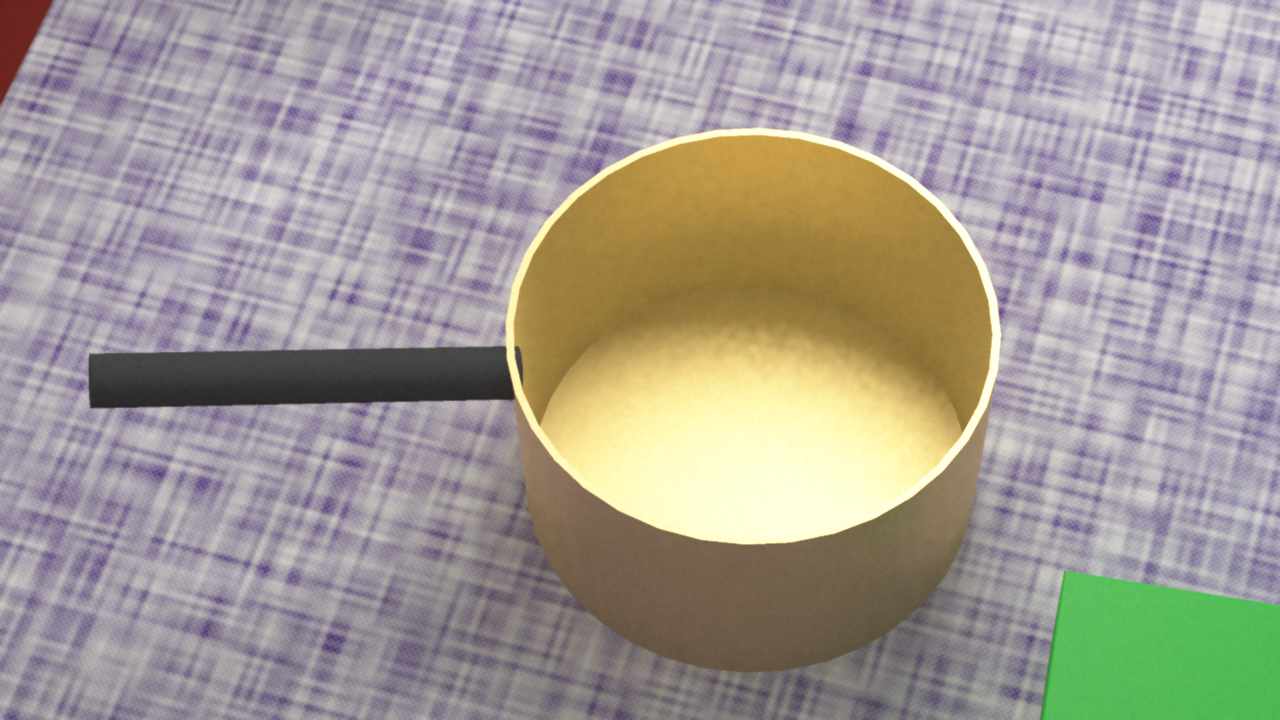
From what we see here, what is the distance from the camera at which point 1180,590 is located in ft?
4.52

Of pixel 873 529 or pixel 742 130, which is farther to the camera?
pixel 742 130

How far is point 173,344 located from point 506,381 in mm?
212

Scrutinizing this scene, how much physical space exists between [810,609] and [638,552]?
0.254 feet

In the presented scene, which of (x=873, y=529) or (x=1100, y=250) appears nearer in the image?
(x=873, y=529)

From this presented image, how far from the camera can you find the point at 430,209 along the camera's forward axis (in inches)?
61.59

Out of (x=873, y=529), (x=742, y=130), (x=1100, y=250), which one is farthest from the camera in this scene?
(x=1100, y=250)

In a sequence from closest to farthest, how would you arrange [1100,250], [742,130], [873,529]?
[873,529] < [742,130] < [1100,250]

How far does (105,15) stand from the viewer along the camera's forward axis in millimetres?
1628

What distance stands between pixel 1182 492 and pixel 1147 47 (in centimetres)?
24.0

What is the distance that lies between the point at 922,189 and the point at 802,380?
0.404 feet

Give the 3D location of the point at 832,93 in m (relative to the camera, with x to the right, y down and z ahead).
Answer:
(0.089, -0.124, 1.595)

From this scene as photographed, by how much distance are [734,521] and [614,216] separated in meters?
0.14

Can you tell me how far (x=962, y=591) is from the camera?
57.24 inches

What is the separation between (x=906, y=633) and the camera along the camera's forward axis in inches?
56.84

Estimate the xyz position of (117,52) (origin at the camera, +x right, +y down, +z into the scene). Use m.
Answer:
(-0.246, -0.145, 1.616)

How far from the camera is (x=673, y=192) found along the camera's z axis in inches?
57.72

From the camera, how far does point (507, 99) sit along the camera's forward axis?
5.239 feet

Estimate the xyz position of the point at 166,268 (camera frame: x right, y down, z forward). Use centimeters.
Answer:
(-21.4, -4.1, 155.0)

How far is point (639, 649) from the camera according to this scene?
1442mm

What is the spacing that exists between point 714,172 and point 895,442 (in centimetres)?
14.3

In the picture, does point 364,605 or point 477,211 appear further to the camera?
point 477,211

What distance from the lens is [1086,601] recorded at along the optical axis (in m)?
1.38
